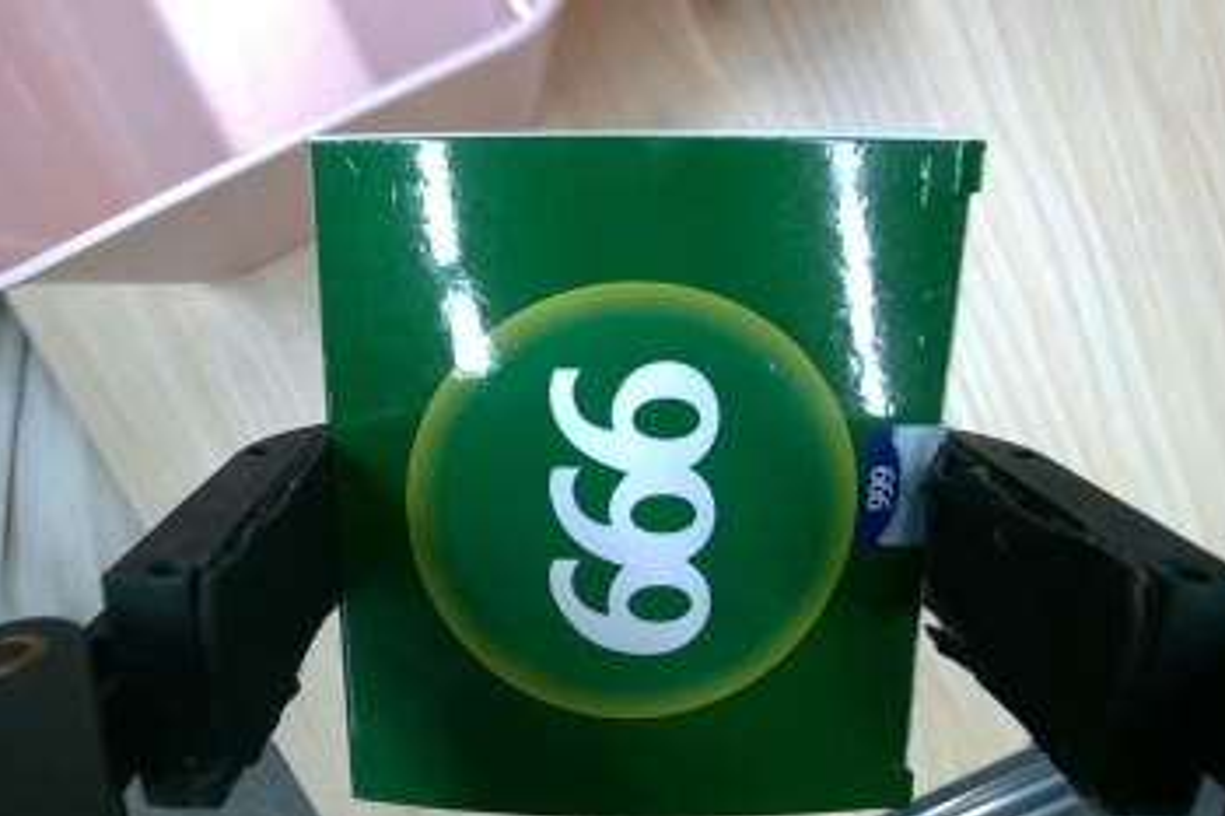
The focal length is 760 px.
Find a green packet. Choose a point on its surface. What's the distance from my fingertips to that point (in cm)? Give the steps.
Where the fingertips would meet: at (619, 464), depth: about 11.2 cm
Green packet: at (638, 313), depth: about 8.6 cm
Ahead = object depth - fingertip depth = 8.6 - 11.2 = -2.6 cm
Right of the fingertips: about 0.0 cm
Down from the fingertips: about -1.8 cm
Distance = sqrt(ahead^2 + right^2 + down^2) = sqrt((-2.6)^2 + 0.0^2 + (-1.8)^2) = 3.2 cm
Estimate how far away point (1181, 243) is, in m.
0.29
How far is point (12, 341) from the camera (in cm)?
35.1
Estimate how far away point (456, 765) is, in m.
0.10
